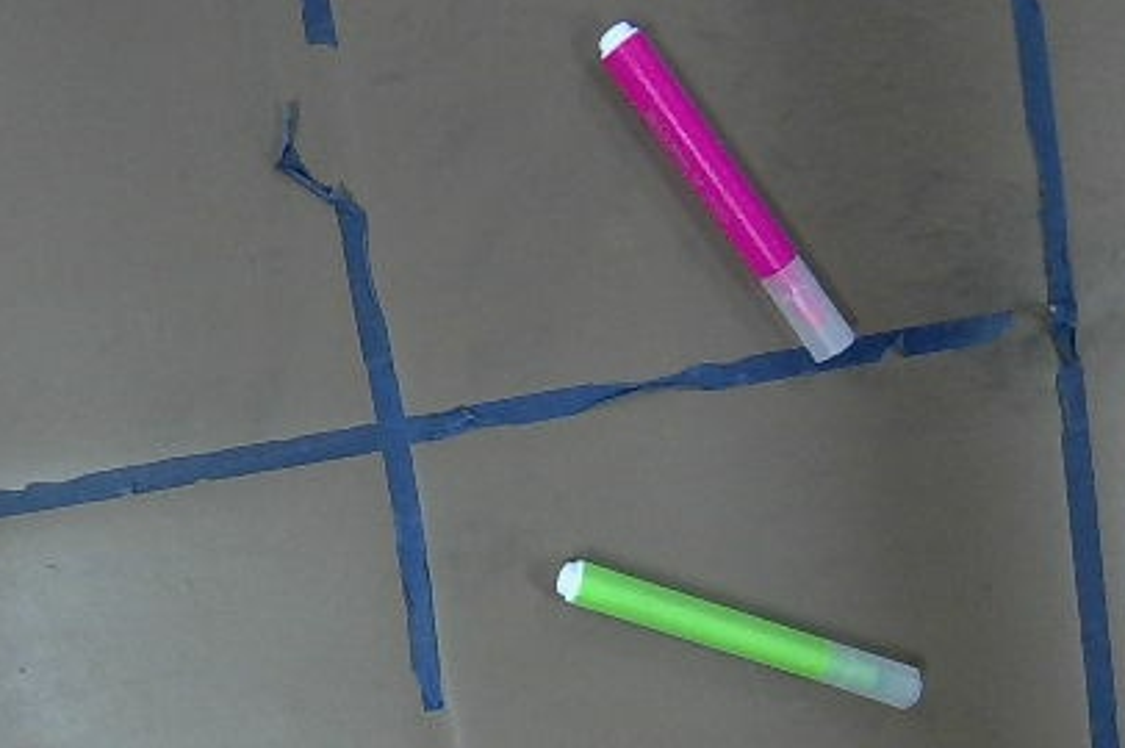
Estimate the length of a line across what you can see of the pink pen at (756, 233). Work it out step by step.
Physical size: about 13.4 cm
Opposite edges: (610, 28), (840, 351)
Size in pixels = sqrt((840 - 610)^2 + (351 - 28)^2) = 397 px
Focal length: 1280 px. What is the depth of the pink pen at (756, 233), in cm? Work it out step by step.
Distance from the camera = focal length * physical size / size in pixels = 1280 * 13.4 / 397 = 43.2 cm
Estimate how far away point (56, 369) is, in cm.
45.0
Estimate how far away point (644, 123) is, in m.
0.440
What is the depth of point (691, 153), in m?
0.431
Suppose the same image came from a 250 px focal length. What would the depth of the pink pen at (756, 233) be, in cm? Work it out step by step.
Distance from the camera = focal length * physical size / size in pixels = 250 * 13.4 / 397 = 8.4 cm
